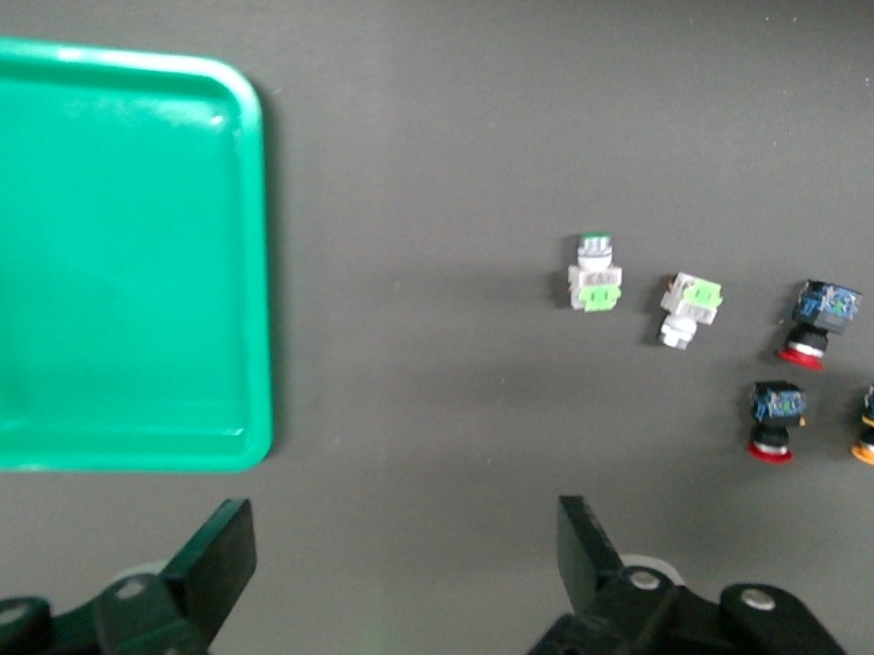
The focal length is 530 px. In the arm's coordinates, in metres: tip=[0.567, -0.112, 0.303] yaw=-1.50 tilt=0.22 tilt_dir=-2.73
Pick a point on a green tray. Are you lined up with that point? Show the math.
Green tray: at (134, 341)
Where the gripper would land: (401, 303)
Error right in the picture ≈ -0.229 m
Error up in the picture ≈ -0.023 m
Picture right, in the arm's axes = (cos(yaw), sin(yaw)) = (cos(-1.50), sin(-1.50)) = (0.071, -0.997)
Picture up, in the arm's axes = (-sin(yaw), cos(yaw)) = (0.997, 0.071)
Move = error right × picture right + error up × picture up = -0.229 × (0.071, -0.997) + (-0.023) × (0.997, 0.071) = (-0.039, 0.227) m
Goal = tip + move = (0.567, -0.112) + (-0.039, 0.227) = (0.528, 0.115) m
Distance to move = √((-0.039)² + 0.227²) = 0.230 m
Lined up (within 0.02 m)? 0.230 ≥ 0.02, so no
